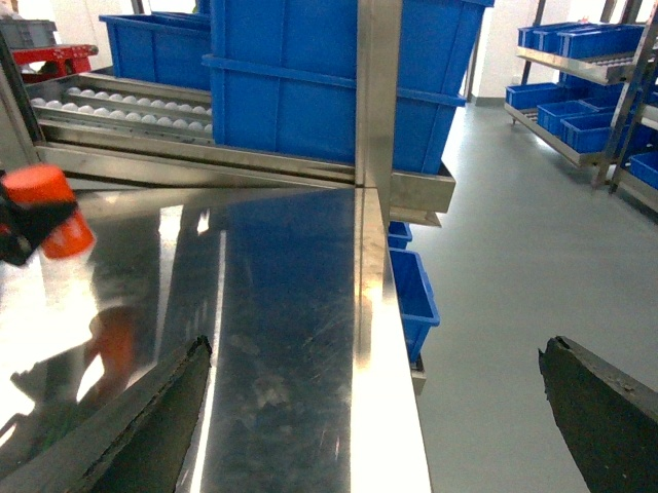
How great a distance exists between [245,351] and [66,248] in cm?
20.8

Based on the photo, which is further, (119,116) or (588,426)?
(119,116)

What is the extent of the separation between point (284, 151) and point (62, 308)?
49.1cm

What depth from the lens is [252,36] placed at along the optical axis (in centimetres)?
70.4

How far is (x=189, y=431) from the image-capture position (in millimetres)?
92

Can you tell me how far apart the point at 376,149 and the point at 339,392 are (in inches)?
18.49

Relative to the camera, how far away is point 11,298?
1.480 ft

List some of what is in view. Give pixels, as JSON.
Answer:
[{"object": "small blue bin", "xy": [411, 293]}, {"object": "capacitor", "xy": [68, 238]}]

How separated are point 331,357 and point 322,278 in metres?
0.133

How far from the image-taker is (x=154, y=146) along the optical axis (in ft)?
2.491

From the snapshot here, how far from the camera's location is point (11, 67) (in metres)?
0.661

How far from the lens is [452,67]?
0.709 m

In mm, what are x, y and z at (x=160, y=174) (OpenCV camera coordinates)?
(-324, -147, 745)

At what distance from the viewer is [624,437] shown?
72 millimetres

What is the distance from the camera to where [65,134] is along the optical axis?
2.460ft

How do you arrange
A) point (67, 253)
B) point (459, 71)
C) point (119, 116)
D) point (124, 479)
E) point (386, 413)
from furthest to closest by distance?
point (119, 116) > point (459, 71) > point (67, 253) > point (386, 413) > point (124, 479)

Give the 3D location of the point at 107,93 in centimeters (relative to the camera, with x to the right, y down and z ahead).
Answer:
(-62.5, -43.5, 110.0)

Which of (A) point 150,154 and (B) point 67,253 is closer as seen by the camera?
(B) point 67,253
